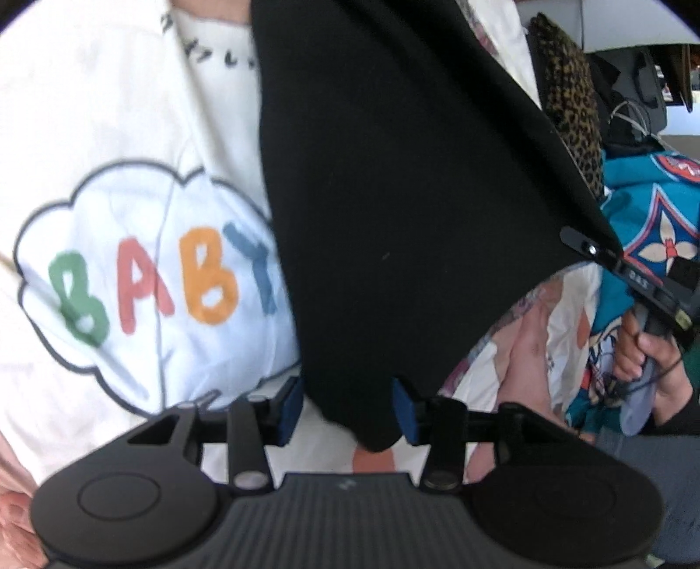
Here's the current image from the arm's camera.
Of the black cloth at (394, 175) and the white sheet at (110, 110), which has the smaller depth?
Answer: white sheet
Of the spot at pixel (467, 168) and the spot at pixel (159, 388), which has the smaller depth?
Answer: spot at pixel (159, 388)
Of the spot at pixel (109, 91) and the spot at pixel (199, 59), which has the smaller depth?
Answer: spot at pixel (109, 91)
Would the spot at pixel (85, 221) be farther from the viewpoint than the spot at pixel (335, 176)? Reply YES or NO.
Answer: NO.
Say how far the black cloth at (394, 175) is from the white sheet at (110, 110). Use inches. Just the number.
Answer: 7.1
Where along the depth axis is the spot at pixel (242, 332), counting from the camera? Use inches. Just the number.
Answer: 6.5
